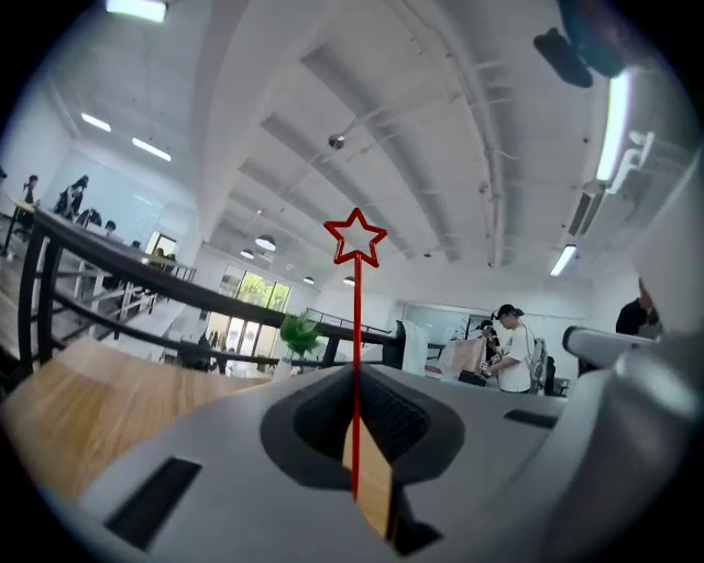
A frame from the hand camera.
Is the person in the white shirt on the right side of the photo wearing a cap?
Yes, the person in the white shirt is wearing a cap.

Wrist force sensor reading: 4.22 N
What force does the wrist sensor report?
4.22 N

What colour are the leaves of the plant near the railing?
The leaves of the plant are green.

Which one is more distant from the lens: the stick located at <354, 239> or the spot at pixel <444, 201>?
stick located at <354, 239>

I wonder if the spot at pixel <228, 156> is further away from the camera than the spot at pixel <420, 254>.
No.

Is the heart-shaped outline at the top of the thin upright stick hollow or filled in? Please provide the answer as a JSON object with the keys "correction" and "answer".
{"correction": "The outline at the top of the stick is star-shaped, not heart-shaped.", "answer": "hollow"}

